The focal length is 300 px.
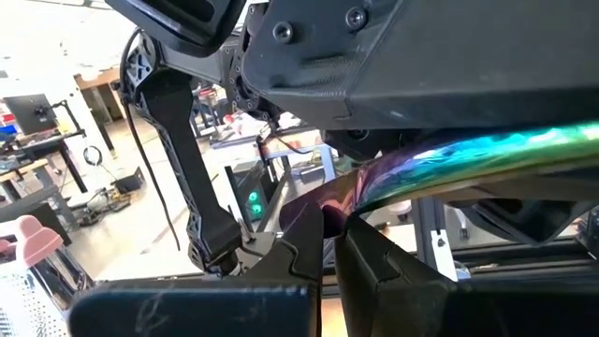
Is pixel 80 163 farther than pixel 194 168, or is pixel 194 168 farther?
pixel 80 163

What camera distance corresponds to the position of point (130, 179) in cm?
356.0

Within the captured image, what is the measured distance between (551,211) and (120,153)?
438.0cm

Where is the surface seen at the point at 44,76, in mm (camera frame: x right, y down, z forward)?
(-2757, -1017, 3211)

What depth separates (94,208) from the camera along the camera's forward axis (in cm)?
323.2

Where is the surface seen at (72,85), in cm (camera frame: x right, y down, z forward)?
(-259.4, -96.8, 339.1)

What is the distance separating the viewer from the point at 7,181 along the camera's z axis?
2567 millimetres

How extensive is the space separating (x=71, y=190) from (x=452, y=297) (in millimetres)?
4184

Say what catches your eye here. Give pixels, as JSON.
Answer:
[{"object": "iridescent handle", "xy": [449, 160]}]

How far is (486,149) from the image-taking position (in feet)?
0.212

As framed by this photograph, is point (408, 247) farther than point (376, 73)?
Yes

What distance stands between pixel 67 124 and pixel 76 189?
0.733 m

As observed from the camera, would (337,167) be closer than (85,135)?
Yes

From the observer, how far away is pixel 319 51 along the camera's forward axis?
8.2cm

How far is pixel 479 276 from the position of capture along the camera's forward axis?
1.507 ft

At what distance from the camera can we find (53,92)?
328.6 centimetres

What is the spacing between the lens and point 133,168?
146.35 inches
